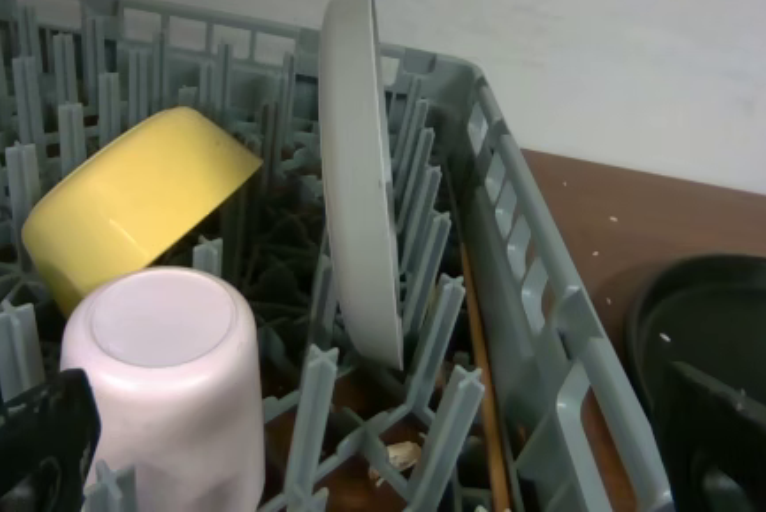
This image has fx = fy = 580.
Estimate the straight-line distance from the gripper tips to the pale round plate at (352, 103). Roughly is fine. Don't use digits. One hundred twenty-four millimetres.
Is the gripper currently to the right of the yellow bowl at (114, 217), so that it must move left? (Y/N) Y.
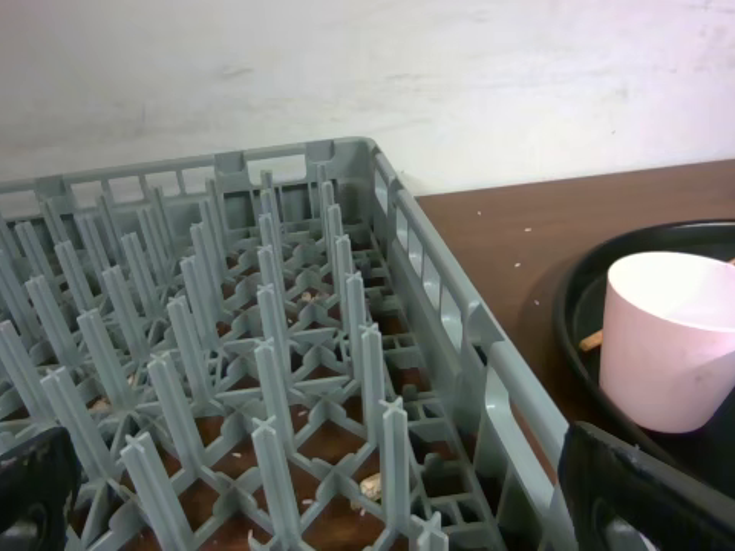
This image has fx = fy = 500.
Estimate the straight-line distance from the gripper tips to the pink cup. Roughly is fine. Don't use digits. Two hundred thirty-seven millimetres.
